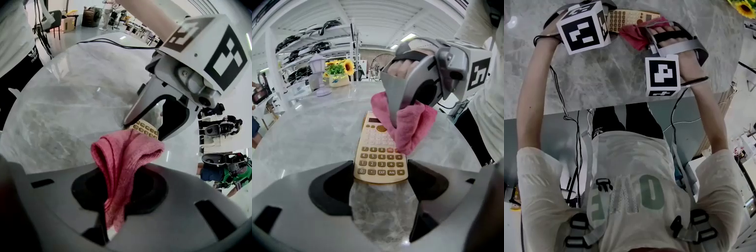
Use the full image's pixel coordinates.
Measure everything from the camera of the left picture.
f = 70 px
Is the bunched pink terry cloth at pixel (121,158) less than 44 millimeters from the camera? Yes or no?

No.

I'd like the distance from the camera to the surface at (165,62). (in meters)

Approx. 0.064 meters.

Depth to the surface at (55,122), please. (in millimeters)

Approx. 101 millimeters.

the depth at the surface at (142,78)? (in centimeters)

Approx. 21.5 centimeters.

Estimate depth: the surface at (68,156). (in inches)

Approx. 4.0 inches.

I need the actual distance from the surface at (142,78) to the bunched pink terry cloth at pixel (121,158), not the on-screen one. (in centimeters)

Approx. 24.1 centimeters.

